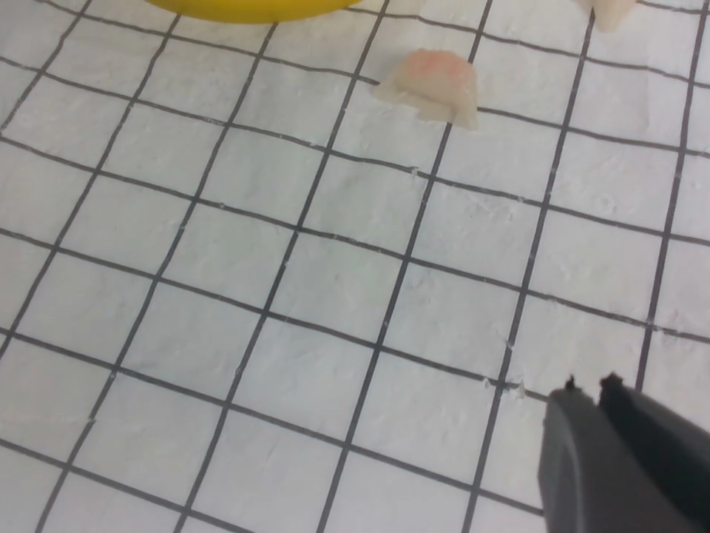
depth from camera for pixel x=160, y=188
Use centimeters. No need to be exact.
30 centimeters
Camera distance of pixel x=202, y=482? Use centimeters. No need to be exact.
24 centimeters
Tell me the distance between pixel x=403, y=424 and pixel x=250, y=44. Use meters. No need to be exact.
0.20 meters
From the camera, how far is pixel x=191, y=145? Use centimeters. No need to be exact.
30 centimeters
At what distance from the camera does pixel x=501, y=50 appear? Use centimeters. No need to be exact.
32 centimeters
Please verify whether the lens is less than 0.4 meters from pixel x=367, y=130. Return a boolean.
true
